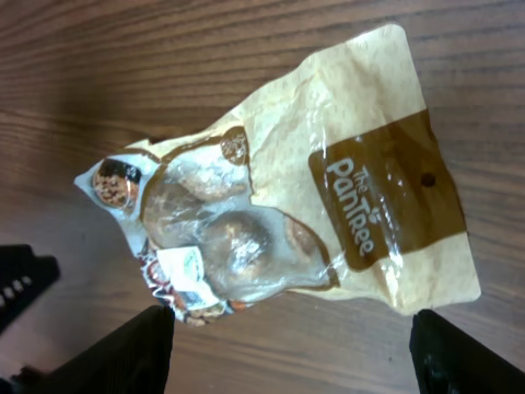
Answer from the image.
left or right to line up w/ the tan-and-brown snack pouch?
Easy: left.

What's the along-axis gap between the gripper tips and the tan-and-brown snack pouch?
Approx. 95 millimetres.

